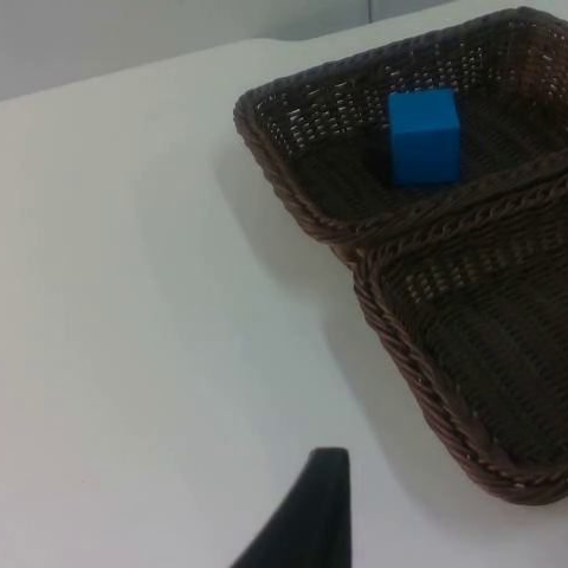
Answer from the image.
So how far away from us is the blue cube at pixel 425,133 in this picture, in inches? 20.8 inches.
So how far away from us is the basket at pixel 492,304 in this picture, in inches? 19.3 inches.
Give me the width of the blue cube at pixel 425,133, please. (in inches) 2.0 inches.
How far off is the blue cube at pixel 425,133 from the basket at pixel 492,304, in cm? 13.6 centimetres.
